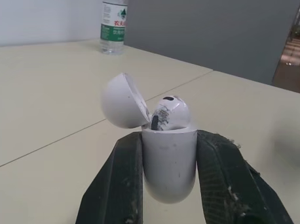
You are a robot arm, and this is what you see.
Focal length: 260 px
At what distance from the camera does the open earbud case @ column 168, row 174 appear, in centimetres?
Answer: 8.6 cm
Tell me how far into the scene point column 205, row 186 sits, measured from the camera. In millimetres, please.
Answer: 79 mm
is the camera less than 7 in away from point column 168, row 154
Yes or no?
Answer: Yes
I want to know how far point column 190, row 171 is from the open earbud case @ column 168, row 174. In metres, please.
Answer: 0.009 m
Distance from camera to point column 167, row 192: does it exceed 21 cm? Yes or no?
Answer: No
